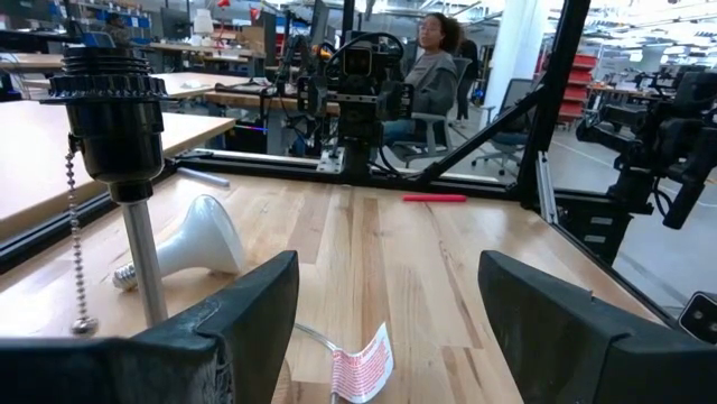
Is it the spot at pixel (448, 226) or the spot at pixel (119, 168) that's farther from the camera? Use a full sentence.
Out of the spot at pixel (448, 226) and the spot at pixel (119, 168), the one further from the camera is the spot at pixel (448, 226).
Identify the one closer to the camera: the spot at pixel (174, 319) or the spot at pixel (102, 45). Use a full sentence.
Of the spot at pixel (174, 319) and the spot at pixel (102, 45), the one in front from the camera's view is the spot at pixel (174, 319).
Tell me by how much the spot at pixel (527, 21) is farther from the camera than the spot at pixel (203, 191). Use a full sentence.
With the spot at pixel (203, 191) set to zero depth, the spot at pixel (527, 21) sits at 2.555 meters.
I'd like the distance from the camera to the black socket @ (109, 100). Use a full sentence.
The range from the camera to the black socket @ (109, 100) is 0.156 meters.
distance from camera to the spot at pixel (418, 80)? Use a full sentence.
Judging by eye, the spot at pixel (418, 80) is 2.150 meters from the camera.
